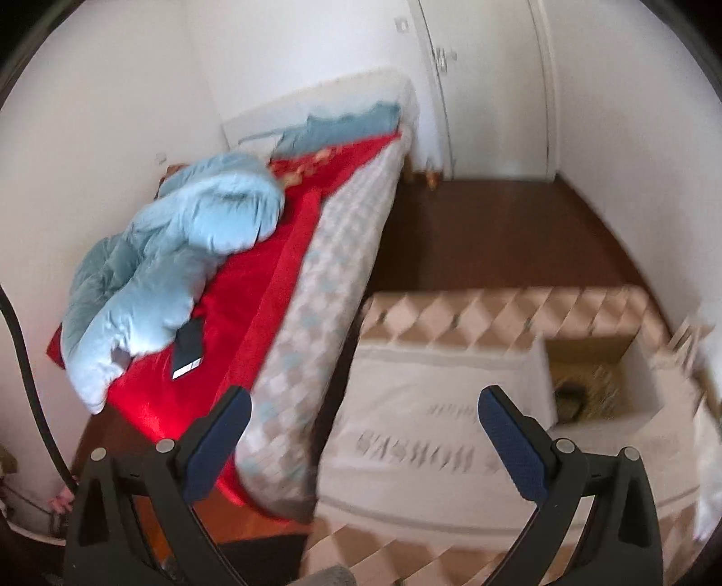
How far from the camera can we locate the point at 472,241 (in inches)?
51.68

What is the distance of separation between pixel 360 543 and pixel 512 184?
2206mm

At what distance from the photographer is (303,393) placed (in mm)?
402

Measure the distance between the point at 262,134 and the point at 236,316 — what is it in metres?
2.068

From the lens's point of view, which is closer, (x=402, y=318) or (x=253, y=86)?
(x=402, y=318)

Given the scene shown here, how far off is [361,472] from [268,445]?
135mm

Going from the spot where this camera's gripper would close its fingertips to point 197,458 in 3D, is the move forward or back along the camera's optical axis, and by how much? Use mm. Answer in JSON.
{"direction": "back", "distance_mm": 68}

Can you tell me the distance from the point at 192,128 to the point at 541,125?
2.666 m

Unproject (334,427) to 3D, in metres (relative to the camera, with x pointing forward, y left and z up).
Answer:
(0.343, 0.038, -0.162)

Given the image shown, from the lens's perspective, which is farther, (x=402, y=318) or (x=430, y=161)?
(x=430, y=161)

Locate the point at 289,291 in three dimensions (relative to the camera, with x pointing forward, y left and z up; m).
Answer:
(0.514, 0.139, 0.027)

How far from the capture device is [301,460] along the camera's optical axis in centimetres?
34.7

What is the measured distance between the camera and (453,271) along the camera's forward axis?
1.188m

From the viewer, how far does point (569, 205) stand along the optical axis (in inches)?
54.96

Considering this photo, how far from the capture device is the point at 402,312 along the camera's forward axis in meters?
0.460

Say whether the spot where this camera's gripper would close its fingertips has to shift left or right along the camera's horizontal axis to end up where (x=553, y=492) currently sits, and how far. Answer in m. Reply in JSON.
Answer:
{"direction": "right", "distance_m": 0.049}

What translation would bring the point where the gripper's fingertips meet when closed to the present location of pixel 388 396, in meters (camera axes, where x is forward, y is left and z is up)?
(0.228, -0.034, -0.087)

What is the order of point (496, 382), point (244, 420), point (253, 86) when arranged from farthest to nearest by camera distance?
point (253, 86) → point (496, 382) → point (244, 420)

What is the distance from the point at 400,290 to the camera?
3.868ft

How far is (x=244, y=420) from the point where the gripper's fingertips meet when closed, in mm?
59

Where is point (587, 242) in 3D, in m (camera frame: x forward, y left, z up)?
(1.109, -1.223, 0.344)

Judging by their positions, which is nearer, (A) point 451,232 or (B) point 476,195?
(A) point 451,232

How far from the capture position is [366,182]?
2.945ft

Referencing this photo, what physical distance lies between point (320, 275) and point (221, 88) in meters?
2.330

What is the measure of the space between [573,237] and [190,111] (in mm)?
2801

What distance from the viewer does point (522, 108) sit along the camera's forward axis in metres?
1.347

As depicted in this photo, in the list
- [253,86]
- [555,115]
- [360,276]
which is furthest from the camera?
[253,86]
